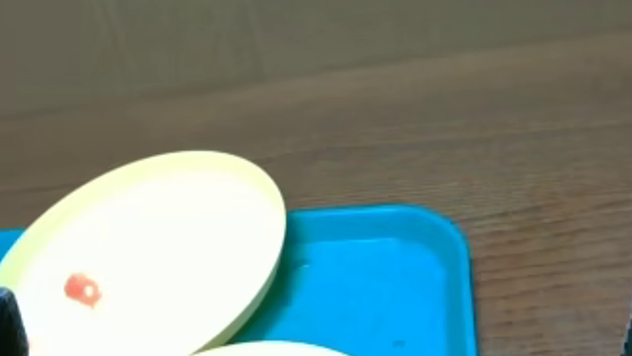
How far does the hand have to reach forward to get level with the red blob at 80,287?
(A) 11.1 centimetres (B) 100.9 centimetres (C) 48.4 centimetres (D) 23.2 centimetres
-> (D) 23.2 centimetres
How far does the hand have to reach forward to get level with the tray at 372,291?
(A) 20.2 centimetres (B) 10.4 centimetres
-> (A) 20.2 centimetres
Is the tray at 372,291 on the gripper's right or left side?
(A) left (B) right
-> (B) right
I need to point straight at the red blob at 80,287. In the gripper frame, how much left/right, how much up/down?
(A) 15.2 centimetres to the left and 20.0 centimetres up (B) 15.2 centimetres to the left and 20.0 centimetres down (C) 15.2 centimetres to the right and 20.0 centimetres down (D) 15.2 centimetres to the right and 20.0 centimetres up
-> (B) 15.2 centimetres to the left and 20.0 centimetres down
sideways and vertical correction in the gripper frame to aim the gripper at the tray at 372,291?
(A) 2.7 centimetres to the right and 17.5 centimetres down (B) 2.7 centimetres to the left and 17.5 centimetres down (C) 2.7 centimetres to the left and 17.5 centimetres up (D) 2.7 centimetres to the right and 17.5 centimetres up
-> (A) 2.7 centimetres to the right and 17.5 centimetres down
